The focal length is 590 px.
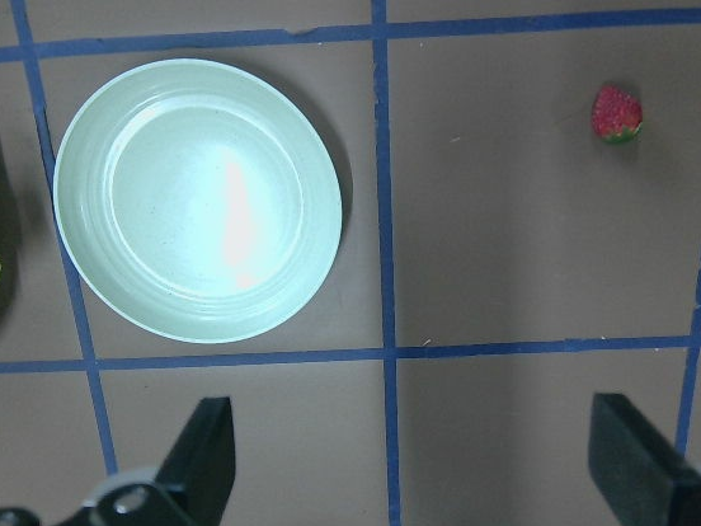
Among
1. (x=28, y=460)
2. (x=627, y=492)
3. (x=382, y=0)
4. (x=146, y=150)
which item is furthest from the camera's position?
(x=28, y=460)

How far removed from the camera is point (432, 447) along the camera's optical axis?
1.625 feet

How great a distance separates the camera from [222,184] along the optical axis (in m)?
0.426

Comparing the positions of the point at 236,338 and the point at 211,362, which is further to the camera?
the point at 211,362

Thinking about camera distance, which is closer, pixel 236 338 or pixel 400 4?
pixel 400 4

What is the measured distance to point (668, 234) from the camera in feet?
1.413

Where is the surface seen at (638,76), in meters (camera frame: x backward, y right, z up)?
(-0.397, 0.196, 0.127)

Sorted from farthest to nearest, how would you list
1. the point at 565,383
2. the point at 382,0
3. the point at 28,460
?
the point at 28,460
the point at 565,383
the point at 382,0

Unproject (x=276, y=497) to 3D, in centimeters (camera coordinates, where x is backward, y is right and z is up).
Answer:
(-51.6, -6.4, -20.3)

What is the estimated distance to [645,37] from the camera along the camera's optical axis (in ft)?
1.277

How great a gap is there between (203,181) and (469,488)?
336 mm

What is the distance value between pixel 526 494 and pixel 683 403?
0.151 metres

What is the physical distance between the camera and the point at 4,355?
0.482 metres

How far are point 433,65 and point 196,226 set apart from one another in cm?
20.3

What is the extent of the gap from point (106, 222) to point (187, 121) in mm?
96

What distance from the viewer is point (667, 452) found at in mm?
111

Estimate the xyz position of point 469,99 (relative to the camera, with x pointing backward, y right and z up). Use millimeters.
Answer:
(-406, 82, 112)

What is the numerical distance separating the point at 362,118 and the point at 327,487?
12.22 inches

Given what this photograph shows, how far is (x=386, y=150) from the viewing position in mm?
419

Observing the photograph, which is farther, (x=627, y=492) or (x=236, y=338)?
(x=236, y=338)

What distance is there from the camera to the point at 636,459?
0.117 meters

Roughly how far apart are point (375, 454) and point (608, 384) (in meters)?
0.199

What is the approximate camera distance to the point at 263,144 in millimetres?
414
